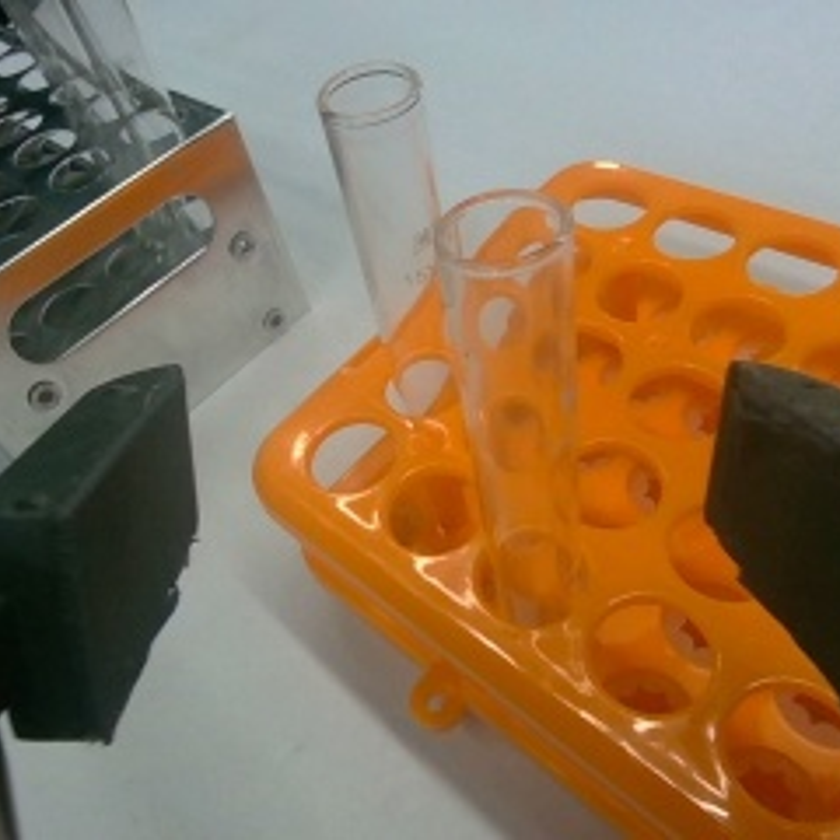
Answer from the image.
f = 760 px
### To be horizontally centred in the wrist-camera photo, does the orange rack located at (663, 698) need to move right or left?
Left

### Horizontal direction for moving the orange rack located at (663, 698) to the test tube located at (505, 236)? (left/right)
Left

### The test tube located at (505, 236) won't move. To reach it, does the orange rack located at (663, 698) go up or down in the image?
Up

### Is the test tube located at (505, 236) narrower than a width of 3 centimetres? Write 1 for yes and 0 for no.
1

